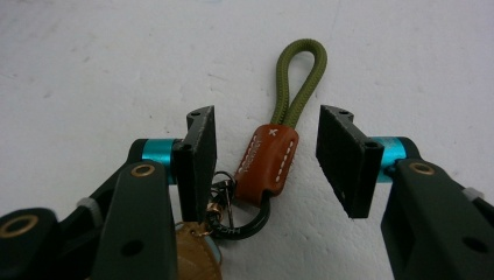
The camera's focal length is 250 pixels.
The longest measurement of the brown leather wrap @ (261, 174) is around 38 millimeters.
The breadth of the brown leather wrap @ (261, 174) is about 22 millimeters.
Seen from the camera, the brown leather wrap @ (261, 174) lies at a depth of 112 millimeters.
